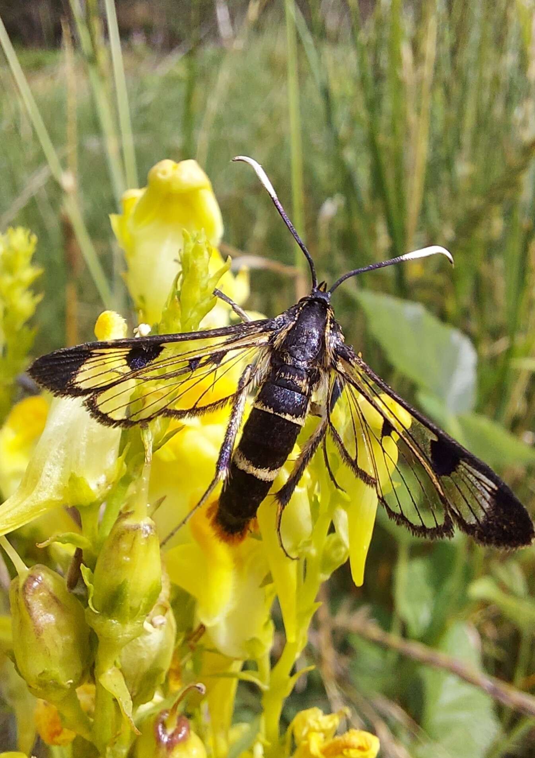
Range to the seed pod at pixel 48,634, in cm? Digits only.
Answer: 6.1
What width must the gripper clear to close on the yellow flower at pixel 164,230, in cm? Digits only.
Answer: 0.9
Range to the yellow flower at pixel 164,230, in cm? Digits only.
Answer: 8.3
